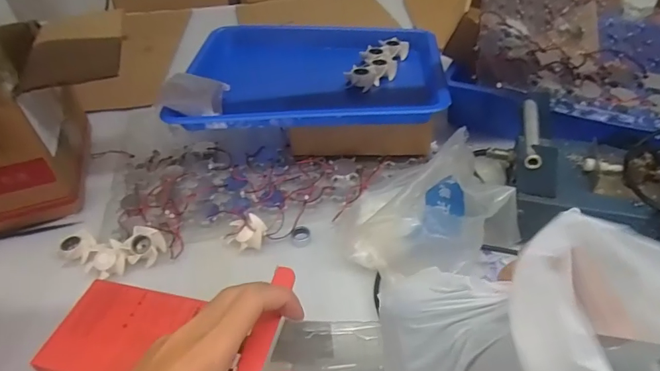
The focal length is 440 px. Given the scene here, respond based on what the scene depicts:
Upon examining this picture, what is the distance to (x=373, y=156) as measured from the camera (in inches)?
22.89

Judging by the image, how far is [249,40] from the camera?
0.663 metres

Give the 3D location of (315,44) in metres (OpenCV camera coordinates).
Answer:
(-0.021, -0.209, 0.654)

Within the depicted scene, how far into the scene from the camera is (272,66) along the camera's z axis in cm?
62.6

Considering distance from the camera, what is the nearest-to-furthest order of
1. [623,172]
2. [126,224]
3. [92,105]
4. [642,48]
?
[623,172]
[126,224]
[642,48]
[92,105]

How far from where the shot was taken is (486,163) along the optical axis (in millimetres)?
539

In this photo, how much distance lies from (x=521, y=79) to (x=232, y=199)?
376mm

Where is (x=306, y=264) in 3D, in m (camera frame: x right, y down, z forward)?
(-0.027, 0.092, 0.511)

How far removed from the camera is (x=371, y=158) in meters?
0.578

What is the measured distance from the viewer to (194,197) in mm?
565

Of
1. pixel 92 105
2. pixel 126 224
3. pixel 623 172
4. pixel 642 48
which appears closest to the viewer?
pixel 623 172

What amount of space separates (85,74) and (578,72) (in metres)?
0.562

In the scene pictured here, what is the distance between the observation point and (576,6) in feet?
2.136

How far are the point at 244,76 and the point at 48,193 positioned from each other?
283 mm

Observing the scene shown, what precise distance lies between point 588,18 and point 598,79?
16.3 centimetres

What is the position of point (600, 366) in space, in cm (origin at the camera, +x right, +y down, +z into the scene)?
(9.7, 6.5, 15.8)

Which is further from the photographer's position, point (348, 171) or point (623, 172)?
point (348, 171)

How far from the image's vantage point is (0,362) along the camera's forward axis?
0.419 metres

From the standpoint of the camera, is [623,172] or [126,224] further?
[126,224]

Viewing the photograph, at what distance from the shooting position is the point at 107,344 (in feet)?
1.143

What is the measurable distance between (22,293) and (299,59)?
45.1 cm

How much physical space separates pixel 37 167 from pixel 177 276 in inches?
8.25
